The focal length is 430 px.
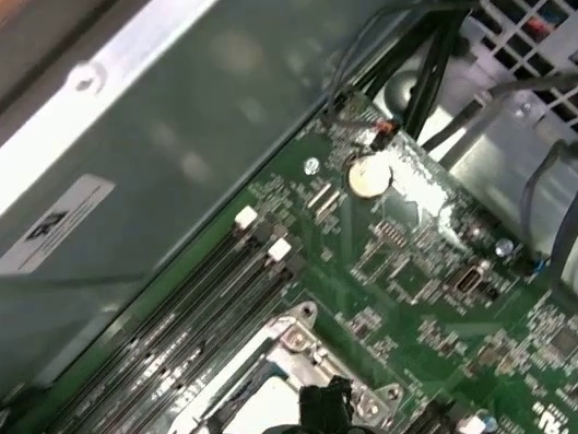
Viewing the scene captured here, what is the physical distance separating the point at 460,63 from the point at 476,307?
130 millimetres

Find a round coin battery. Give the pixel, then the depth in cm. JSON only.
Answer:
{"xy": [364, 176], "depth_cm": 20.6}

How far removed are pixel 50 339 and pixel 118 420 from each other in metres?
0.06

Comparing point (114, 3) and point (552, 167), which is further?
point (552, 167)

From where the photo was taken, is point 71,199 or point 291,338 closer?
point 71,199

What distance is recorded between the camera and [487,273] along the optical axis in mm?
207

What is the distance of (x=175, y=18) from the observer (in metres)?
0.06

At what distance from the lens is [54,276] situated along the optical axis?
4.65 inches

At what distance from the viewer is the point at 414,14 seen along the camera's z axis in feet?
0.73

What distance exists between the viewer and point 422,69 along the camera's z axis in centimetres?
22.8

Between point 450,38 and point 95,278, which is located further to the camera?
point 450,38

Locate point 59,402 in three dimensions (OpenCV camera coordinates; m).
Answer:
(-0.109, 0.088, 0.202)

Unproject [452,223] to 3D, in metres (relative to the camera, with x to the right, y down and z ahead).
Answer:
(0.080, 0.003, 0.209)

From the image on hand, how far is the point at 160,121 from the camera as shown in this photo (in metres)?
0.10

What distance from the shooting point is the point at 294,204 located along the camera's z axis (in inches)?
8.30

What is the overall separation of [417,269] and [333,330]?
0.164ft

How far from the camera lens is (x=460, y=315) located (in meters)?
0.20

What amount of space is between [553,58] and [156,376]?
0.767ft
